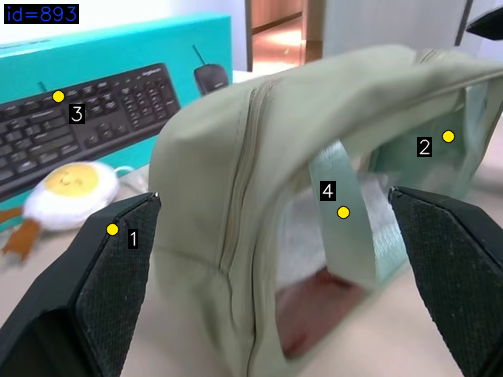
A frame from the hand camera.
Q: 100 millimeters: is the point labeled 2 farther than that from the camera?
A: yep
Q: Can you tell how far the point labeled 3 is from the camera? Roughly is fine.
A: ~313 millimeters
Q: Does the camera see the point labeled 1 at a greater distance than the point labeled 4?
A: nope
